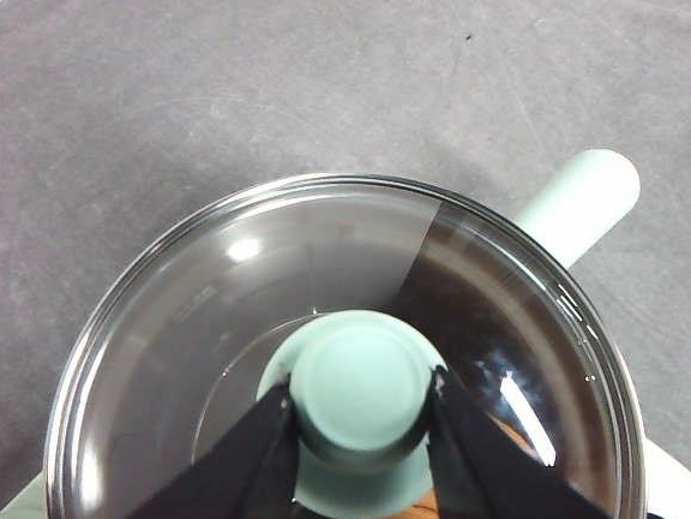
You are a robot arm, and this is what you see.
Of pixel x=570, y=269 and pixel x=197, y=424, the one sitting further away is pixel x=570, y=269.
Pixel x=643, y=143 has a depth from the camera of 0.366m.
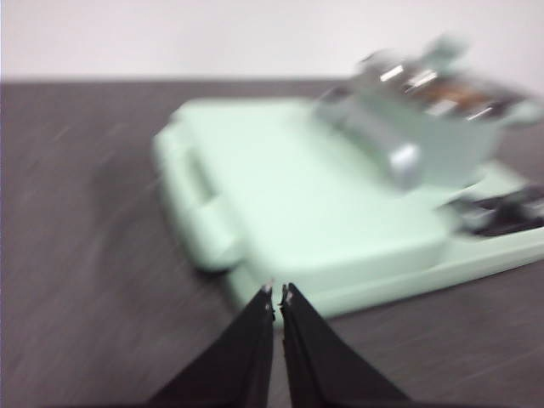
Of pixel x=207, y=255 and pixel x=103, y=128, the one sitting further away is pixel x=103, y=128.
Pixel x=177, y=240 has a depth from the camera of 0.364m.
